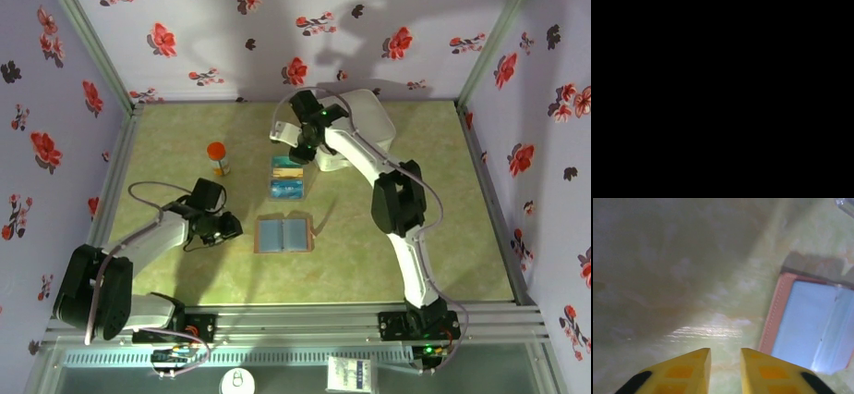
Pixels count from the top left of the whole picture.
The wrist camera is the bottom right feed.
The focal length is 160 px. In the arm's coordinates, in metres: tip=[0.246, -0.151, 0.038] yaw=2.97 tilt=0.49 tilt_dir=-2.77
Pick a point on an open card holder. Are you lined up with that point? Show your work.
Open card holder: at (809, 328)
Where the gripper would land: (710, 326)
Offset right in the image ~ 0.093 m
Offset up in the image ~ -0.015 m
Image right, in the arm's axes = (cos(yaw), sin(yaw)) = (cos(2.97), sin(2.97)) = (-0.985, 0.171)
Image up, in the arm's axes = (-sin(yaw), cos(yaw)) = (-0.171, -0.985)
Move = offset right * image right + offset up * image up = 0.093 * (-0.985, 0.171) + (-0.015) * (-0.171, -0.985) = (-0.089, 0.031) m
New position = tip + move = (0.246, -0.151) + (-0.089, 0.031) = (0.157, -0.120) m
Length of the move = sqrt((-0.089)**2 + 0.031**2) = 0.094 m
Lined up (within 0.02 m)? 0.094 >= 0.02, so no
